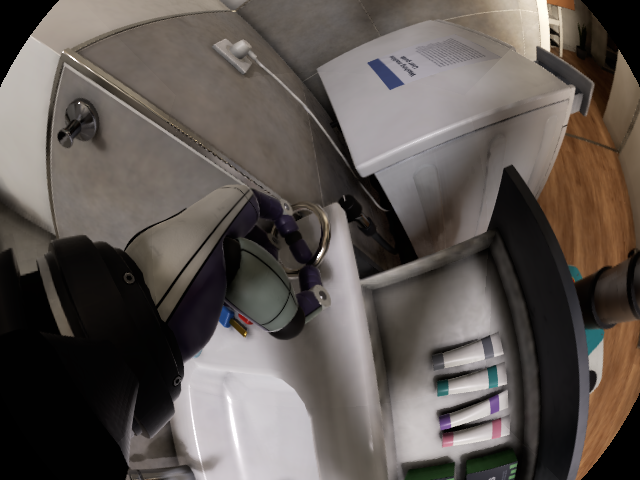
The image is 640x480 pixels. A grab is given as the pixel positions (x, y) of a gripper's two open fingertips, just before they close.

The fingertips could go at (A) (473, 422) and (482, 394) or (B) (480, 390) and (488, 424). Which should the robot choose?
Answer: A

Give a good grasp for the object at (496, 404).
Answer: [[473, 398], [477, 422]]

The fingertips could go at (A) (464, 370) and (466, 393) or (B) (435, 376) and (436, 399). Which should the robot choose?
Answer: A

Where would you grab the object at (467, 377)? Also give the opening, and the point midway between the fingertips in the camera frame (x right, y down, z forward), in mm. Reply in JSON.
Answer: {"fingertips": [[472, 394], [475, 365]], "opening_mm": 58, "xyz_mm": [283, 257, 260]}

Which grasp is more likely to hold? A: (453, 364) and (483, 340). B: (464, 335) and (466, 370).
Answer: B

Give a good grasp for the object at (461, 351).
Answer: [[468, 337], [469, 367]]

